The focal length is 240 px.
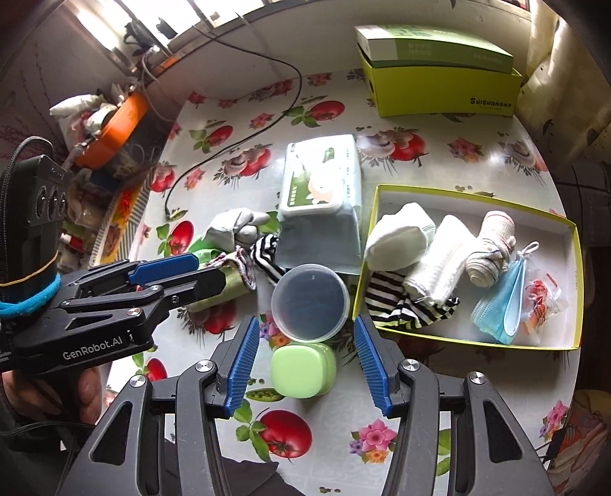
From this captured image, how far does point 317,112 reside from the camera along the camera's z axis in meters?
0.38

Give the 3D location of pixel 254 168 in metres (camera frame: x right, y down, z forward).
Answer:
(-0.087, -0.156, 0.372)

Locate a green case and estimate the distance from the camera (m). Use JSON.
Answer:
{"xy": [301, 370], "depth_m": 0.183}

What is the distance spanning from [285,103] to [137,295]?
482 mm

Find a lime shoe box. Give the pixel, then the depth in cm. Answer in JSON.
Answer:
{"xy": [442, 80], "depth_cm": 22.9}

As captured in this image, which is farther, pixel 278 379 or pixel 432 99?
pixel 432 99

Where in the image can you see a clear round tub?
(309, 301)

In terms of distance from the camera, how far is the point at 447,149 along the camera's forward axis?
0.27m

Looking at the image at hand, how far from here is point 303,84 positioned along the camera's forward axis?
1.409 ft

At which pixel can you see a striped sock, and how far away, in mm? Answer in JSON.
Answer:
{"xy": [404, 309], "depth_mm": 196}

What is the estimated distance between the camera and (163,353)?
317mm

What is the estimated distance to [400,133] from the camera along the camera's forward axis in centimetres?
30.2

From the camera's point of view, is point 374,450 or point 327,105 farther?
point 327,105

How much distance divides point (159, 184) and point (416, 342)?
0.56 meters

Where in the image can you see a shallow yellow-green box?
[473,193]

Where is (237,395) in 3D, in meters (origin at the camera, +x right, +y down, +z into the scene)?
(-0.025, 0.051, 0.075)

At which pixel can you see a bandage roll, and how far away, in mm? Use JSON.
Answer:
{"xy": [488, 248], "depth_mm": 168}

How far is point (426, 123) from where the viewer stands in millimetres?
294

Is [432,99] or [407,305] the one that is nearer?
[407,305]

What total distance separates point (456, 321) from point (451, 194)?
137mm

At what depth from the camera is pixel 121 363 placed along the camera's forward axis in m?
0.35

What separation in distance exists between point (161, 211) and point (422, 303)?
0.50 m

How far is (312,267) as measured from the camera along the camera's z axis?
0.693 ft
